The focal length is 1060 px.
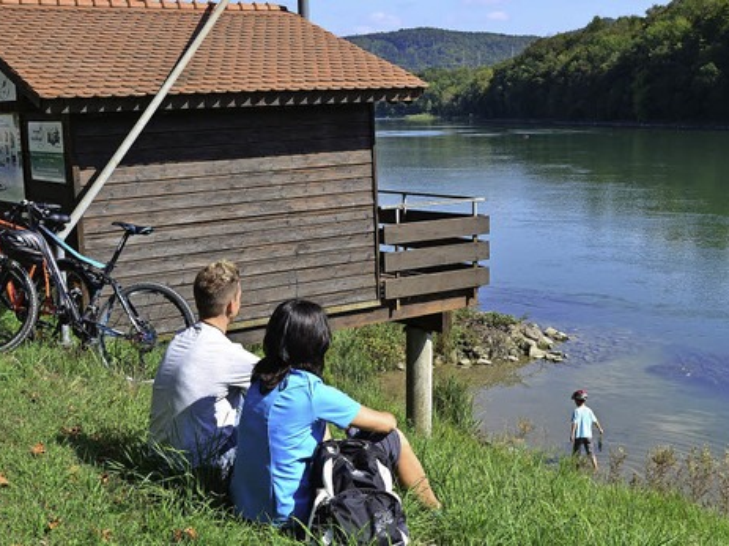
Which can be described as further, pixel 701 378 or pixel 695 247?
pixel 695 247

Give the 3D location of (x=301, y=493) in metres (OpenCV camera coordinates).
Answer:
(-0.27, 0.94, 4.53)

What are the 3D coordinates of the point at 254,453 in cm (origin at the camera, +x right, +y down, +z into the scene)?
(-47, 77, 453)

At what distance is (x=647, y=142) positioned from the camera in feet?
251

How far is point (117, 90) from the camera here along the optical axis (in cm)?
948

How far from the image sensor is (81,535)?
4449 mm

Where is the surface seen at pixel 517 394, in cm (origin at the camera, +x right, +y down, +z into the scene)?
(297, 235, 2068)

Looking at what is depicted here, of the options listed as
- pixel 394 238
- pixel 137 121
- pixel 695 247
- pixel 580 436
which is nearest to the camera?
pixel 137 121

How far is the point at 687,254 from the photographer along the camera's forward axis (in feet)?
98.8

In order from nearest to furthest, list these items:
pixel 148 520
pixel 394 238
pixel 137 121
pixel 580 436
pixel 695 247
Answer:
1. pixel 148 520
2. pixel 137 121
3. pixel 394 238
4. pixel 580 436
5. pixel 695 247

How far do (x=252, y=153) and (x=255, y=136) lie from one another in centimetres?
18

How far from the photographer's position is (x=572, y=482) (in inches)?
303

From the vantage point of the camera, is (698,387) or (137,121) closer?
(137,121)

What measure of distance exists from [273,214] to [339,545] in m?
6.83

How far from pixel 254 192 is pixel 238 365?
5832mm

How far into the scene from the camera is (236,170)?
1054 cm

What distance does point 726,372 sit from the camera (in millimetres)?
20370

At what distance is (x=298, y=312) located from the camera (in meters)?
4.44

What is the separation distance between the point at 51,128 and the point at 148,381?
3328 millimetres

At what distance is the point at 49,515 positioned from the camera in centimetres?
461

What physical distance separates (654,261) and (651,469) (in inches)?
637

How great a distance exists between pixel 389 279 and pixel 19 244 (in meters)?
4.73
